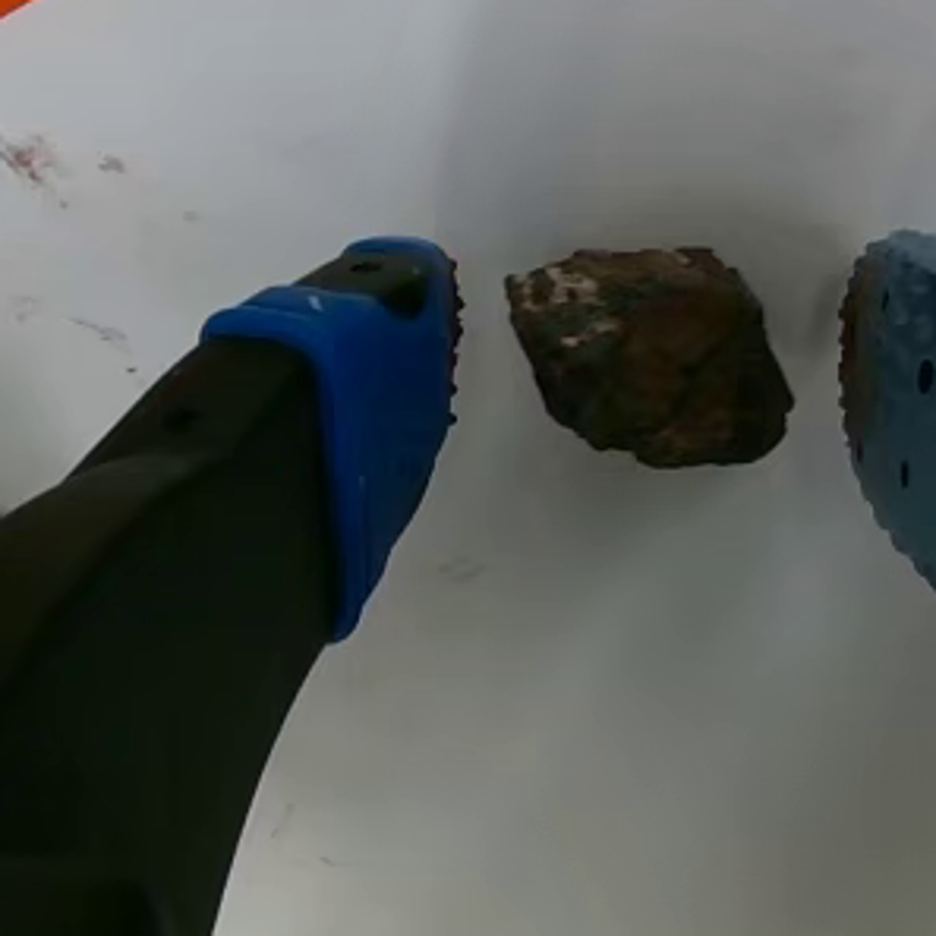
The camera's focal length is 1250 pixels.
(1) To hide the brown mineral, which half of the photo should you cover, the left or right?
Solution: Right
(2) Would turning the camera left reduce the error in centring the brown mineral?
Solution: No
